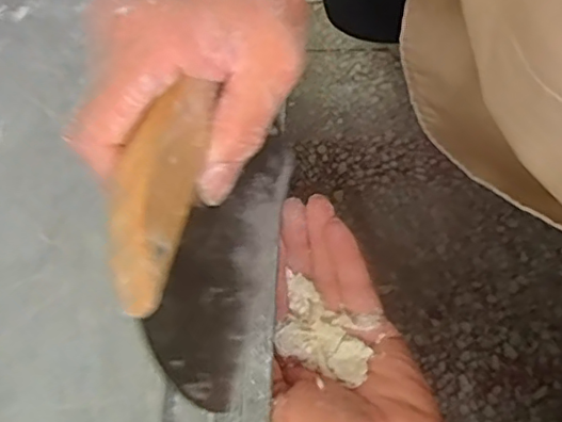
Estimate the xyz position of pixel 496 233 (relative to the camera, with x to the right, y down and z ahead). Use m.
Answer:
(0.227, 0.024, 0.647)

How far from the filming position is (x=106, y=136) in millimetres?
215

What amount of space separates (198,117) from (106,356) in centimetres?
16.2

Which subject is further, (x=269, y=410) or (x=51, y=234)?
(x=51, y=234)

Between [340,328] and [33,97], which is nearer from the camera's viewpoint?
[340,328]

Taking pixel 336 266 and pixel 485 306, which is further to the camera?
pixel 485 306

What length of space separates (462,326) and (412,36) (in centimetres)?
32.1

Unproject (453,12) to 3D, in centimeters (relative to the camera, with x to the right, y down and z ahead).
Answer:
(11.4, -13.1, 40.7)

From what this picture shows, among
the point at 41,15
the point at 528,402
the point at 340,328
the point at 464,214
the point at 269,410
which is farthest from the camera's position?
the point at 464,214

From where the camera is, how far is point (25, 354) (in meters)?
0.338

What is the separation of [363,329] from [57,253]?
0.185m

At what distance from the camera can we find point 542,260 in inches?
24.89

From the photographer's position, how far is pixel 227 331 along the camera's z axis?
0.268m

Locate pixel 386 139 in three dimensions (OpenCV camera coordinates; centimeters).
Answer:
(12.1, -8.3, 70.6)

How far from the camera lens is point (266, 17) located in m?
0.238

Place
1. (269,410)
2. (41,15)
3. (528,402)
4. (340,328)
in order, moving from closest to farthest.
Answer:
(269,410) → (340,328) → (41,15) → (528,402)

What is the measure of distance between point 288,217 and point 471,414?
34.0 centimetres

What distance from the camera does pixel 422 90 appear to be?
391mm

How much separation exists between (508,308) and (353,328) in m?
0.330

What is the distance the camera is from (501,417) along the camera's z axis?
570 millimetres

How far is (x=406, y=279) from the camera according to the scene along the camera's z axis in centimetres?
63.1

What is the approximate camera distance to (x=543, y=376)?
582 millimetres

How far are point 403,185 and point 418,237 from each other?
0.206 feet
